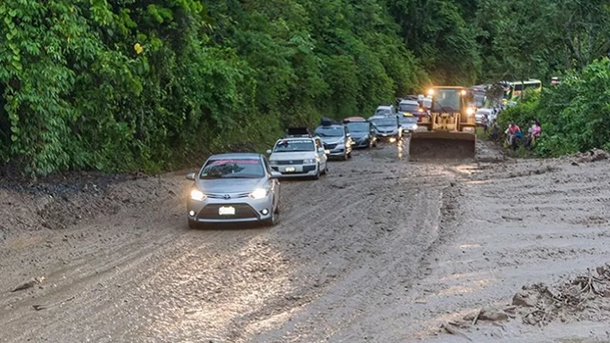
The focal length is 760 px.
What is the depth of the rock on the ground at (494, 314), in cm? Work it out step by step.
Edges: (478, 316), (508, 316)
Physical size ≈ 33.1 cm
Size in the image = 508 - 478 = 30 px
Depth = focal length × physical size / size in the image = 760 × 33.1 / 30 = 838.5 cm
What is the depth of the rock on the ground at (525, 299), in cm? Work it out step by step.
Edges: (512, 297), (538, 302)
Physical size ≈ 31.1 cm
Size in the image = √((538 - 512)² + (302 - 297)²) = 26 px
Depth = focal length × physical size / size in the image = 760 × 31.1 / 26 = 909.1 cm
